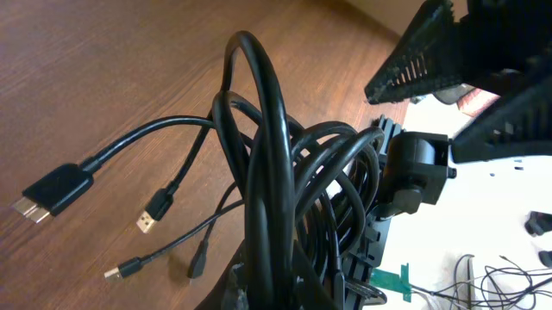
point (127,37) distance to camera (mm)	480
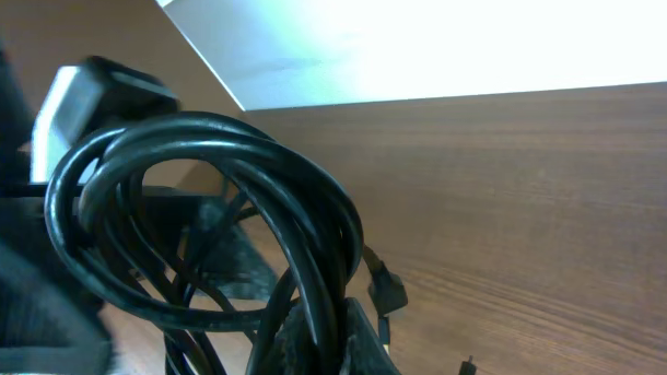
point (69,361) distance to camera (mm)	115
